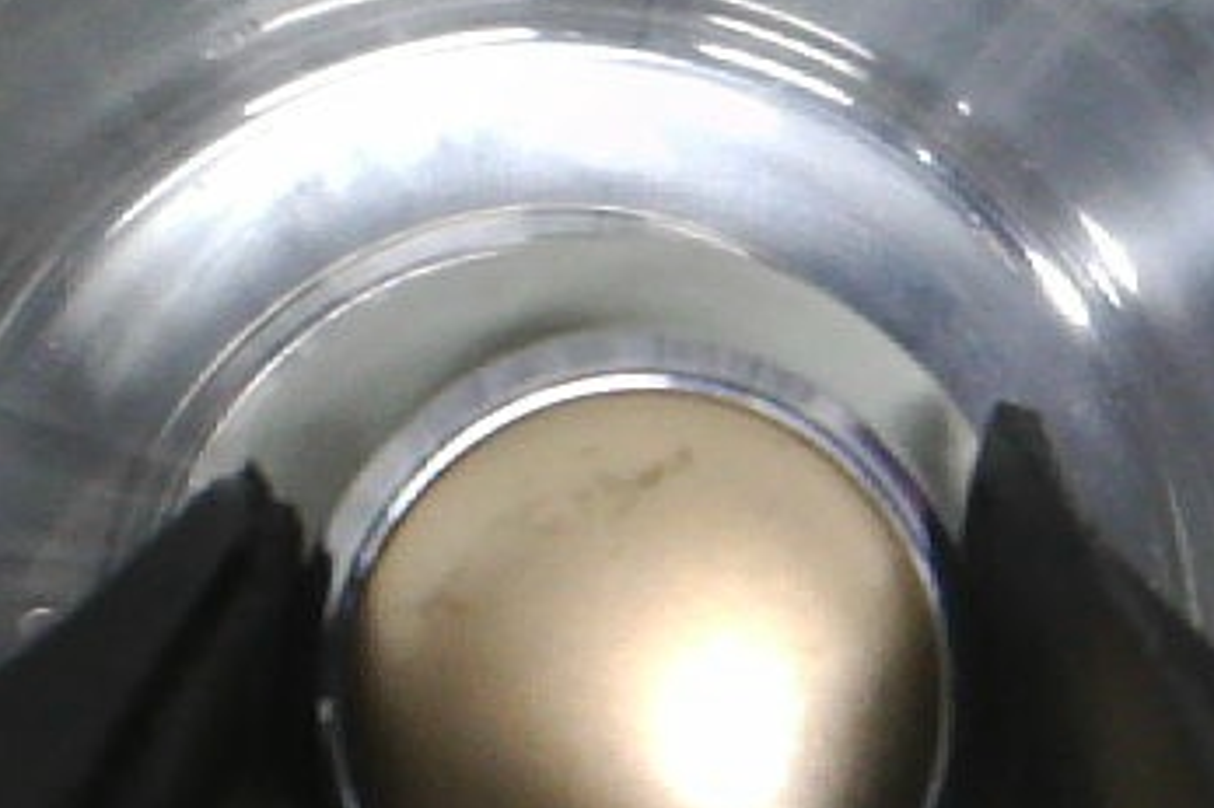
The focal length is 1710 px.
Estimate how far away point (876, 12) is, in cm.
21.1
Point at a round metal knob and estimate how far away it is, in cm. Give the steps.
Location: (641, 701)
Opposite edges: (322, 670), (954, 710)
Size in pixels = √((954 − 322)² + (710 − 670)²) = 633 px
Real size ≈ 4.0 cm
Depth = focal length × real size ÷ size in pixels = 1710 × 4.0 ÷ 633 = 10.8 cm
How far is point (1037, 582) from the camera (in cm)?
10.7
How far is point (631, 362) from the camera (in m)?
0.113
